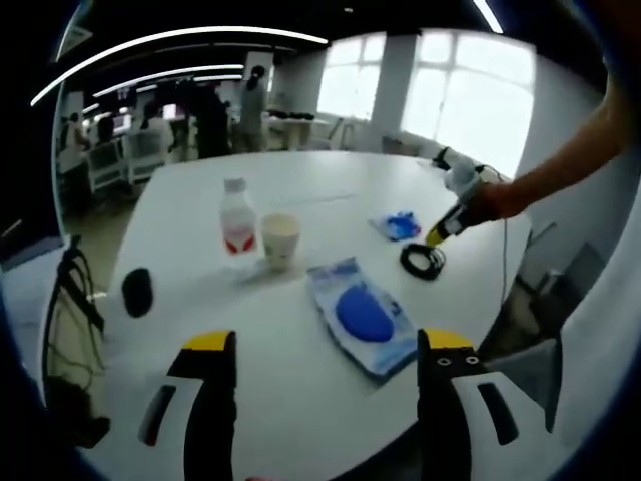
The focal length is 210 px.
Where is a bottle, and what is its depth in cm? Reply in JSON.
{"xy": [238, 219], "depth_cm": 27.9}
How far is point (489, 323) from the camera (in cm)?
32.2
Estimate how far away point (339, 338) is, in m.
0.278
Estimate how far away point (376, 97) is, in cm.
287.3
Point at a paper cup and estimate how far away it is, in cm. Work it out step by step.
Pixel: (278, 227)
Edges: (280, 214), (280, 270)
Apparent span = 270 - 214 = 56 px
Physical span ≈ 9.8 cm
Distance from the camera = focal length * physical span / apparent span = 210 * 9.8 / 56 = 36.8 cm
